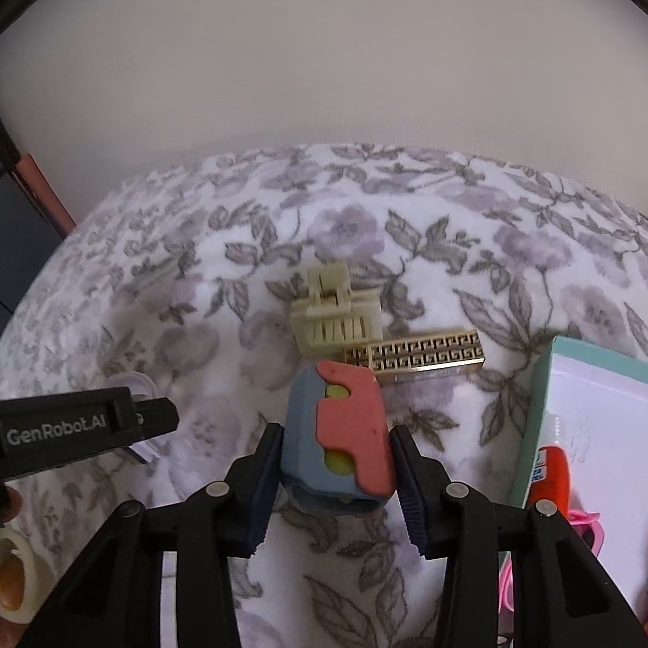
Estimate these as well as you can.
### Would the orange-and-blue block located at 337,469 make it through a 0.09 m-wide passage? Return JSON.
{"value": true}

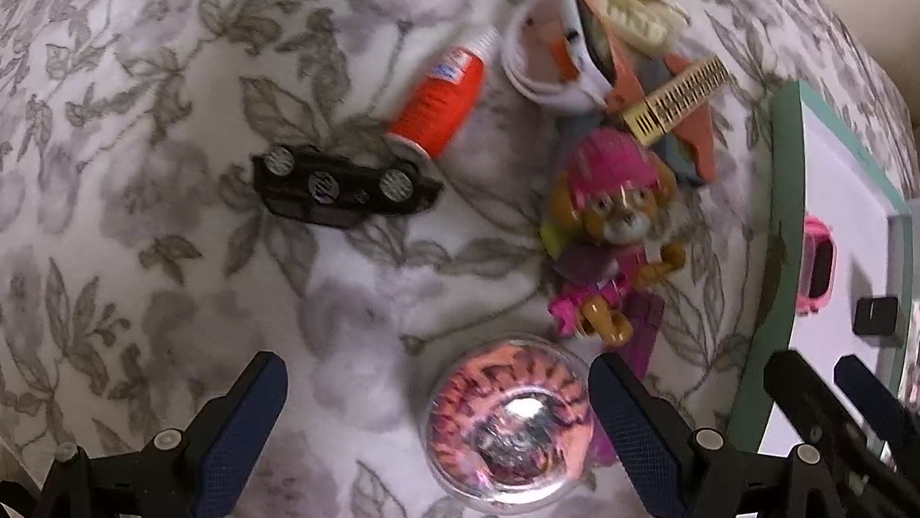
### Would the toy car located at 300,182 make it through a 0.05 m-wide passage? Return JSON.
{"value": true}

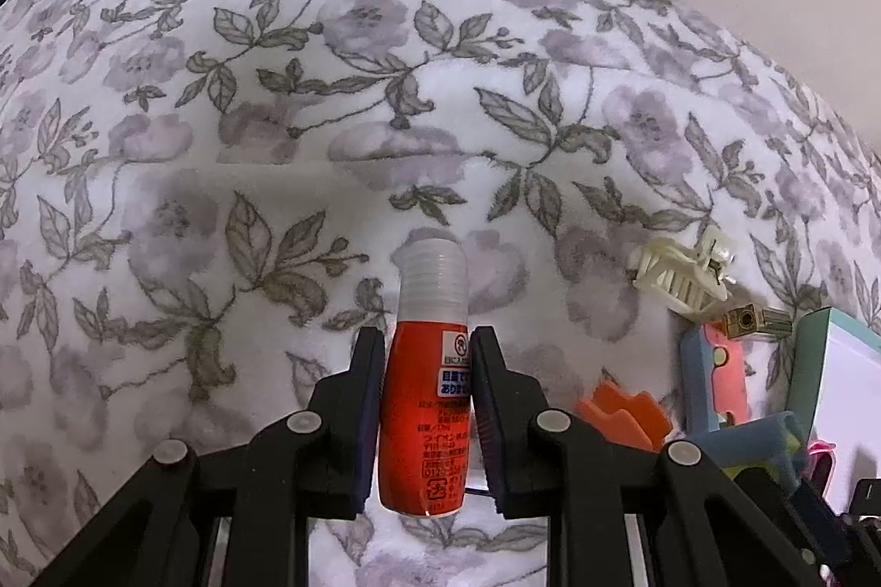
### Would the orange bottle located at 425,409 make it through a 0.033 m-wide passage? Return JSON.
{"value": true}

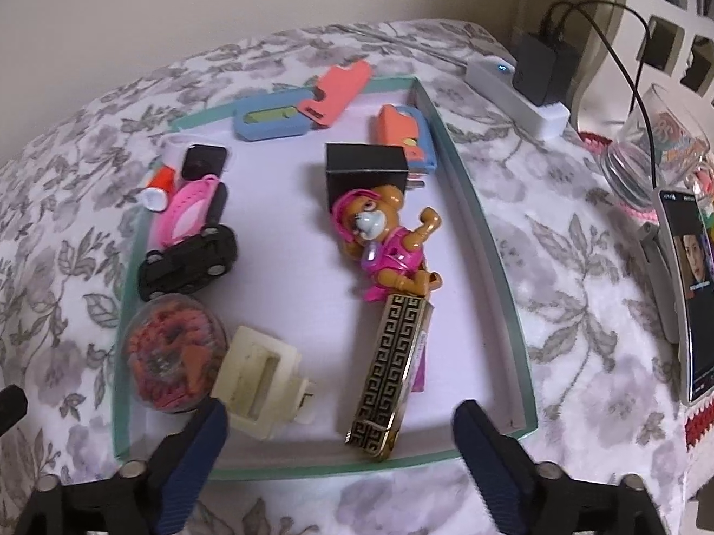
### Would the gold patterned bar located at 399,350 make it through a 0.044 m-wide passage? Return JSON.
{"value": true}

